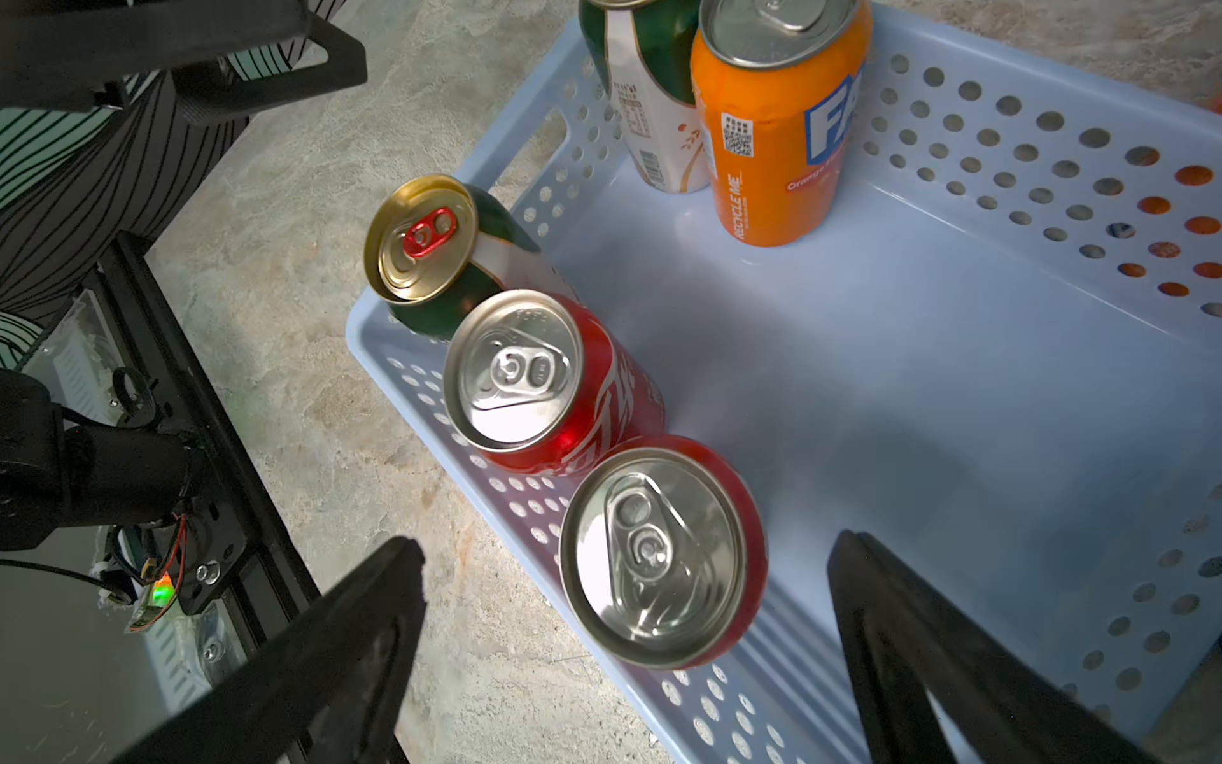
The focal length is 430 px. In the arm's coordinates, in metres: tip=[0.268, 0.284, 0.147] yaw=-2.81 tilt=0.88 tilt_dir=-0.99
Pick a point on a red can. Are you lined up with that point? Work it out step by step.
Red can: pixel (660, 556)
Spot straight below the gripper: (648, 610)
Gap right in the image ≈ 0.004 m
Gap up in the image ≈ 0.014 m
Image right, in the arm's axes = (cos(yaw), sin(yaw)) = (cos(-2.81), sin(-2.81)) = (-0.946, -0.326)
Image up, in the arm's axes = (-sin(yaw), cos(yaw)) = (0.326, -0.946)
Move = gap right · image right + gap up · image up = 0.004 · (-0.946, -0.326) + 0.014 · (0.326, -0.946) = (0.001, -0.015) m
Target = tip + move = (0.268, 0.284) + (0.001, -0.015) = (0.269, 0.269) m
Distance to move = √(0.001² + (-0.015)²) = 0.015 m
Lined up (within 0.02 m)? 0.015 < 0.02, so yes
